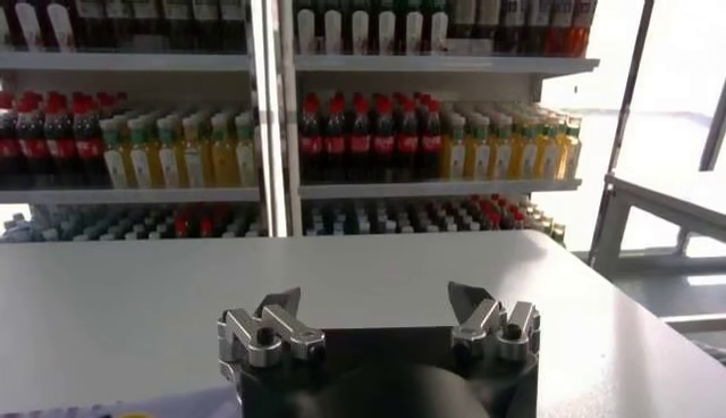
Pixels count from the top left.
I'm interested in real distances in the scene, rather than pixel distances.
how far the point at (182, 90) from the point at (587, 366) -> 1416 mm
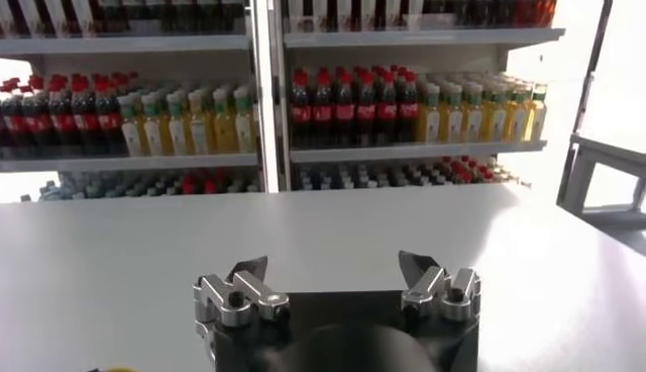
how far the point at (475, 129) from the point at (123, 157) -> 1167 mm
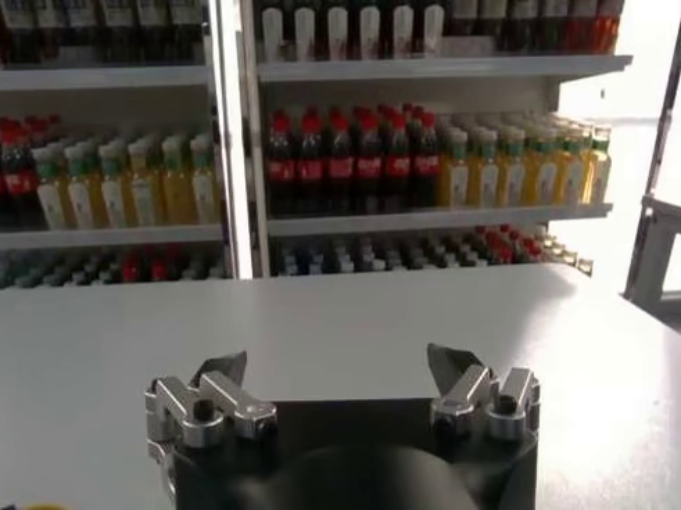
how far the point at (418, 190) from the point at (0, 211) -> 1011 mm
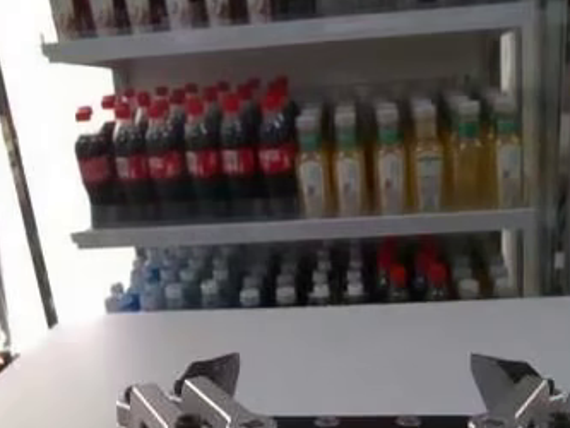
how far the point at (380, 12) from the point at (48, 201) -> 1284 mm
